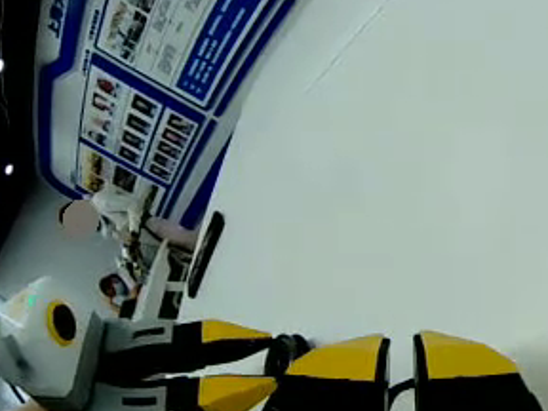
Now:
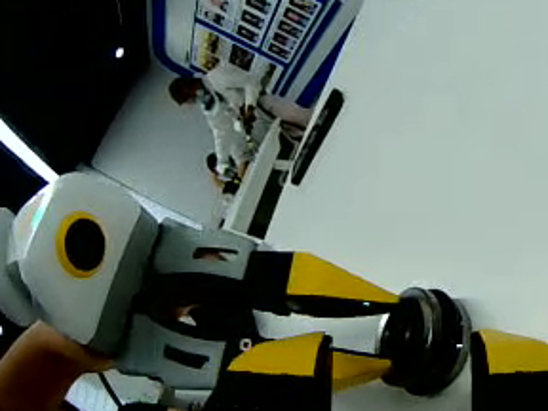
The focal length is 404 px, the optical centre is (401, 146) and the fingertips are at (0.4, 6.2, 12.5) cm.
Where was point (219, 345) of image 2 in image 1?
[162, 390]
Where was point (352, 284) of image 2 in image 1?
[243, 330]
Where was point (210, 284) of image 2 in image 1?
[150, 350]
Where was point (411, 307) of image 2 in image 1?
[283, 342]
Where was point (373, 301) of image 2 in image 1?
[256, 338]
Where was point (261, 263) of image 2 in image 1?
[182, 331]
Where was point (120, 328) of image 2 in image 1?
[88, 390]
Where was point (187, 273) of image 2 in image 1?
[130, 348]
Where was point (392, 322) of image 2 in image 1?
[271, 355]
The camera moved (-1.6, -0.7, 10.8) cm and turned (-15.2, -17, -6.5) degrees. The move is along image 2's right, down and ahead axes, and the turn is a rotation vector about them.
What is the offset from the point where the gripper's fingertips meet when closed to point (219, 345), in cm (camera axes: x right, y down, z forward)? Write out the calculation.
Same point in image 1: (162, 390)
Lens distortion: too large to triangulate
Estimated depth ≈ 13.5 cm
Right of the camera ≈ -7.2 cm
Down from the camera ≈ 7.9 cm
Offset = (right, down, depth) - fingertips = (-7.2, 7.9, 13.5) - (0.4, 6.2, 12.5) = (-7.6, 1.7, 1.0) cm
Between the fingers? no
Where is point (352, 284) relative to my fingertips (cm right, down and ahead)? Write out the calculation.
Same point in image 1: (243, 330)
Lens distortion: too large to triangulate
Estimated depth ≈ 15.4 cm
Right of the camera ≈ -1.9 cm
Down from the camera ≈ 5.5 cm
Offset = (right, down, depth) - fingertips = (-1.9, 5.5, 15.4) - (0.4, 6.2, 12.5) = (-2.3, -0.7, 2.9) cm
Between the fingers? no
